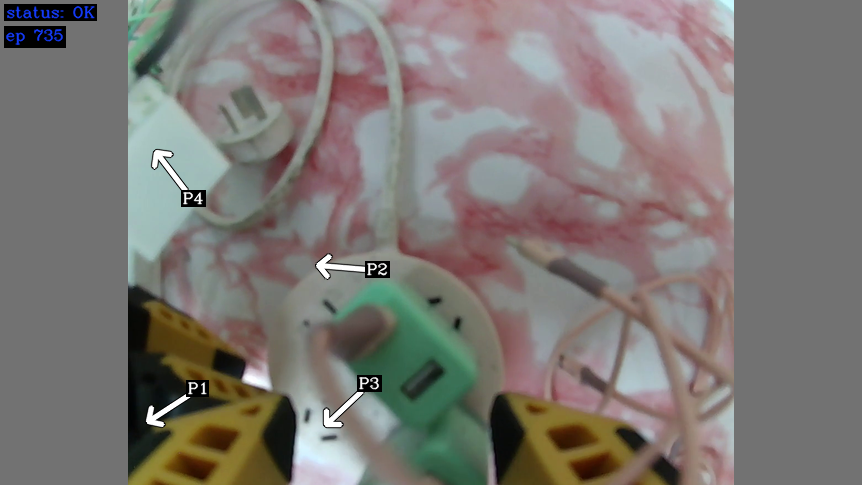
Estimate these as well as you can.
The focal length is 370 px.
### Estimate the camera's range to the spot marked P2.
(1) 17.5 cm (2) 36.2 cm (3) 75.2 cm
(1) 17.5 cm

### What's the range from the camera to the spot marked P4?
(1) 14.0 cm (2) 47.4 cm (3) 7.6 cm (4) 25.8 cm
(3) 7.6 cm

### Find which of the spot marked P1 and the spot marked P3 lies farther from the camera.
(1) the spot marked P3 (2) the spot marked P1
(1) the spot marked P3

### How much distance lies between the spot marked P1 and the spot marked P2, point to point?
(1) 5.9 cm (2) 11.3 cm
(2) 11.3 cm

